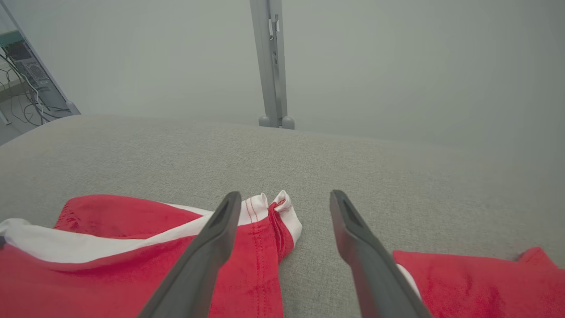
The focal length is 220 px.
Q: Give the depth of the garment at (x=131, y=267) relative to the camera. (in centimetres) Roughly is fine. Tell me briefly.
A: Maybe 18 cm.
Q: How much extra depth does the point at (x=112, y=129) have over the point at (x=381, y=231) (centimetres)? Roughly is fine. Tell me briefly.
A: About 23 cm further away.
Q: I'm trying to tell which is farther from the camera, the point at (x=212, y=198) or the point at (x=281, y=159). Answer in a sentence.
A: I think the point at (x=281, y=159).
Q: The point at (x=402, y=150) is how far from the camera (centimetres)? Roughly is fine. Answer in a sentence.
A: The depth is 33 cm.
